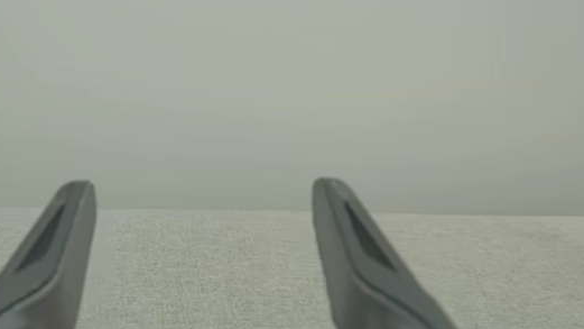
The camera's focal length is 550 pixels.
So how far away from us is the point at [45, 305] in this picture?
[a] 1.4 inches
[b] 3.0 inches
b
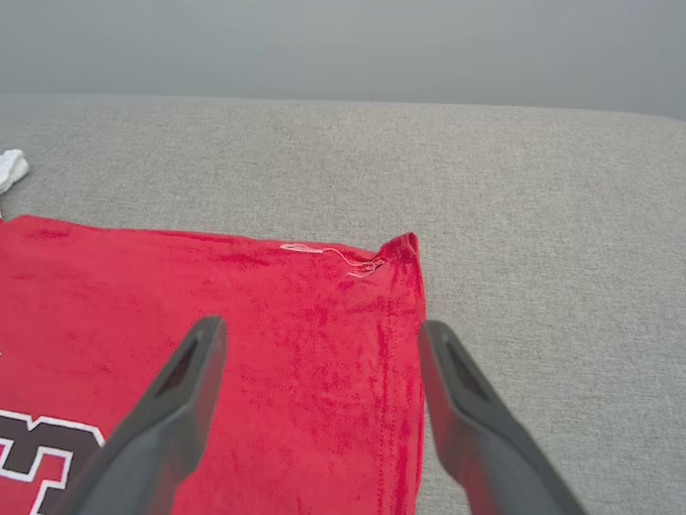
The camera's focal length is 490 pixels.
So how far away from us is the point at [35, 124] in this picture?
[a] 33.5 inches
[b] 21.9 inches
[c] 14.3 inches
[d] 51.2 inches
c
